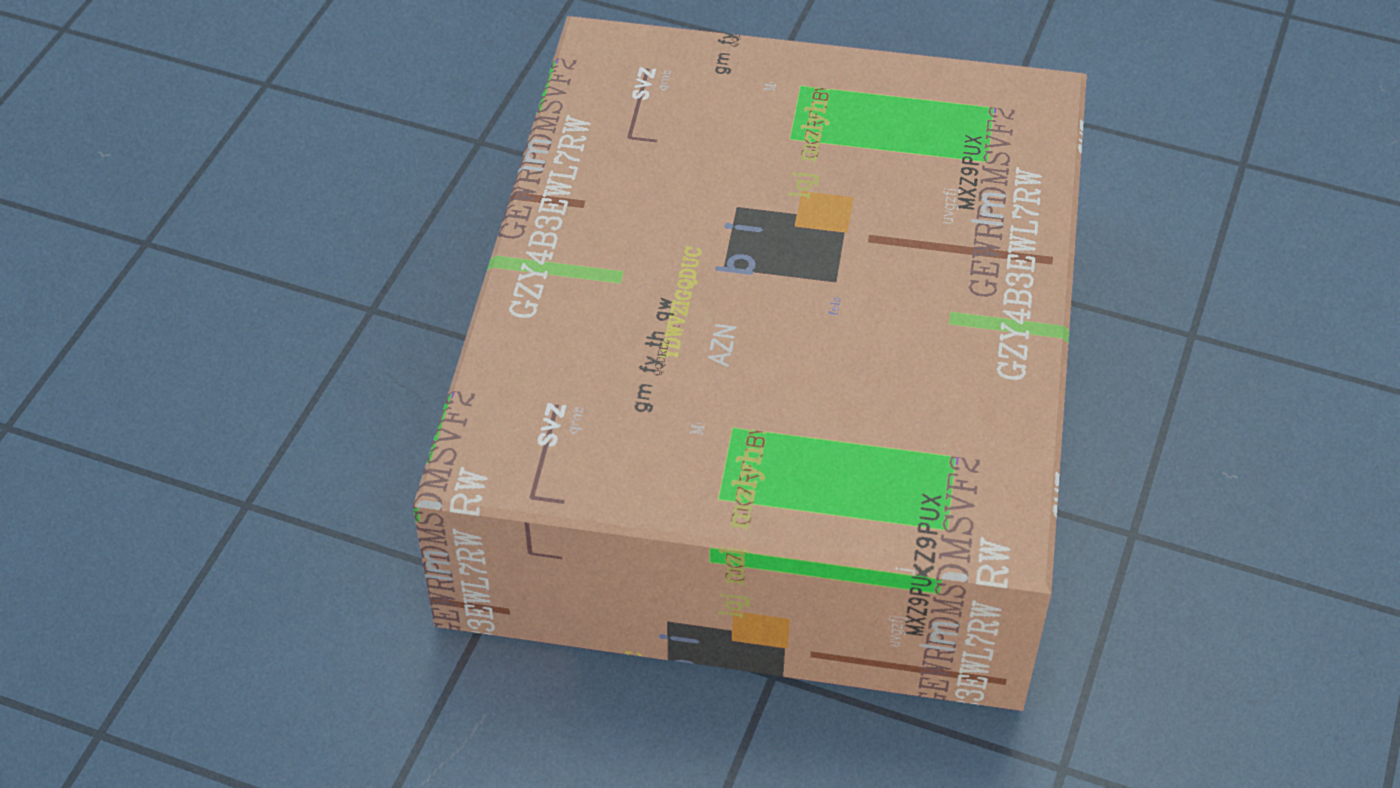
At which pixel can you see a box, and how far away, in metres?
[769, 365], 0.249 metres

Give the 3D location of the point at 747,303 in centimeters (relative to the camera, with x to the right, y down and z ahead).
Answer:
(0.6, -1.1, 25.6)

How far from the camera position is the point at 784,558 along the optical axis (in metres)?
0.23

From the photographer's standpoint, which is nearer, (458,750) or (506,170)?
(458,750)

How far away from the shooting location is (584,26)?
0.29m

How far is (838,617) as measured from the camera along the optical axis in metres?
0.24

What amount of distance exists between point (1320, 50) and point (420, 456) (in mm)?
159

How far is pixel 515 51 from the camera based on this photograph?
1.069 ft

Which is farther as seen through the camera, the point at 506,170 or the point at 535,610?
the point at 506,170

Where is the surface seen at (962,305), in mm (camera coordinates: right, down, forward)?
(33, -11, 255)

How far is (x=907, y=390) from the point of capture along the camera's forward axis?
24.7 cm

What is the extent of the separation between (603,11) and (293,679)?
0.13 m

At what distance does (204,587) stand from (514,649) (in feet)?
0.14

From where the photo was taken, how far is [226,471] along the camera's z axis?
27.3cm

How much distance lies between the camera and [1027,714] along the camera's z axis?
0.818 feet

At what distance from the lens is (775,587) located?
237 millimetres

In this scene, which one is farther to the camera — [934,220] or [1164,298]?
[1164,298]
